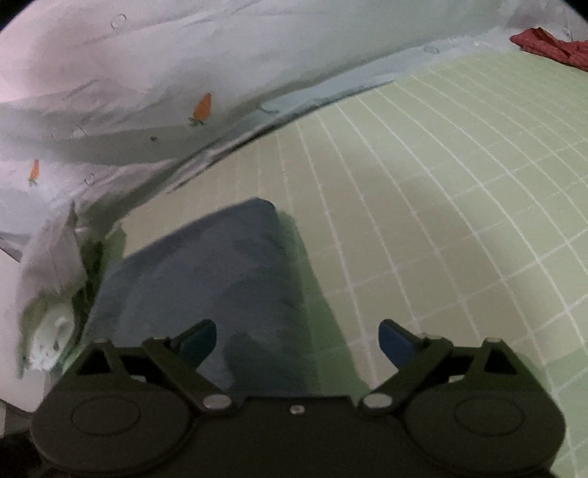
the depth at the mat at (441, 206)?
213 mm
Estimate how far from the lens the point at (291, 182) is.
333 mm
Would you say the point at (439, 206) lies more than 95 mm from where the camera is?
yep
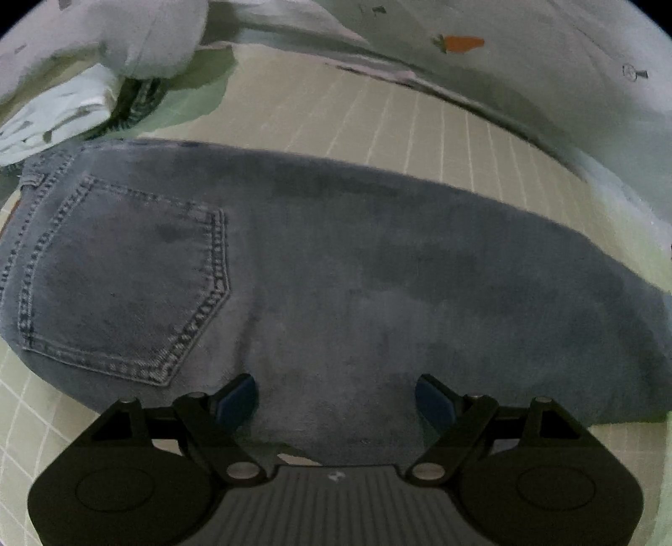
the depth at the pale green grid-lined mat at (378, 114)?
318 mm
Estimate how far from the lens the point at (379, 471) is.
61 mm
Would you say the point at (485, 163) lies more than 100 mm from where the camera is?
yep
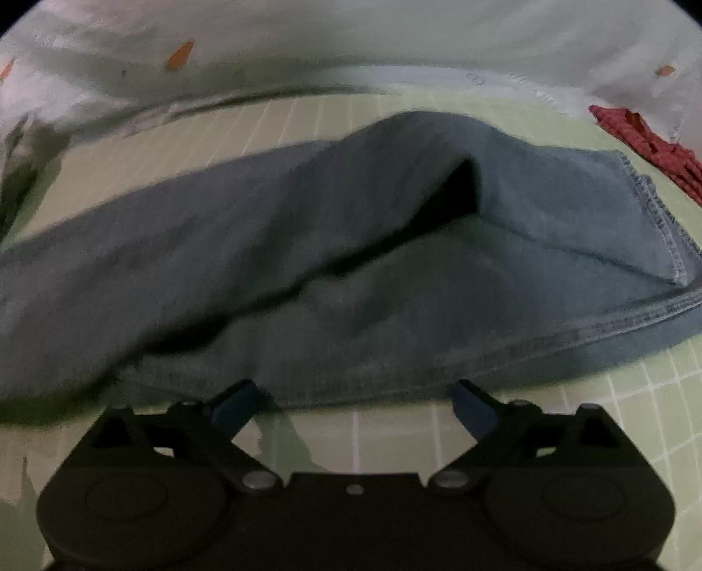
the depth at the jeans at (395, 263)?
180 mm
Estimate how far from the lens the point at (431, 115) is.
175 mm
Would you say the point at (198, 152) lies more than 600 mm from where the camera is?
nope
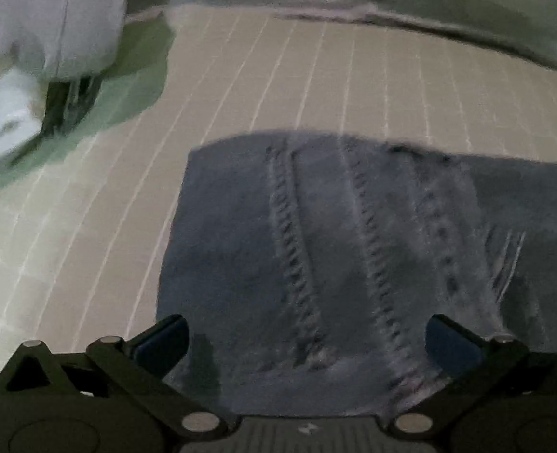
the depth at the point at (265, 193)?
192 mm
Estimate how far from the lens the point at (203, 165) is.
229 mm
Would you say the point at (252, 302) lies more than 300 mm from where the camera is?
nope
